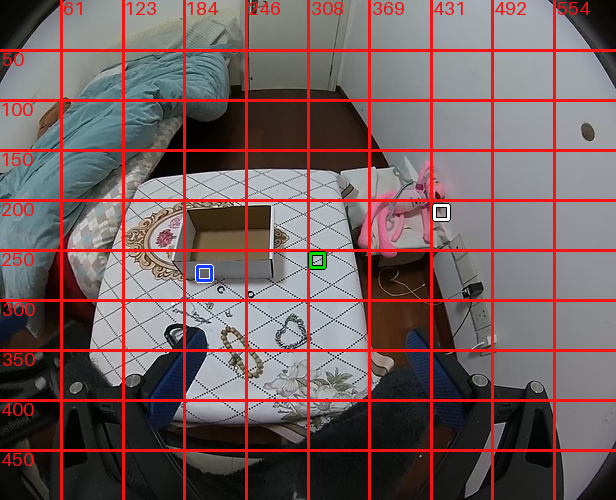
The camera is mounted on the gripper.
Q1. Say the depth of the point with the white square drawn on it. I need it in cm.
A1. 83

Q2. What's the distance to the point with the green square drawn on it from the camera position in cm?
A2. 48

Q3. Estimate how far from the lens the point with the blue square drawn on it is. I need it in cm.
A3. 42

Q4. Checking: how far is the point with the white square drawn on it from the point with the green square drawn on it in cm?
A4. 66

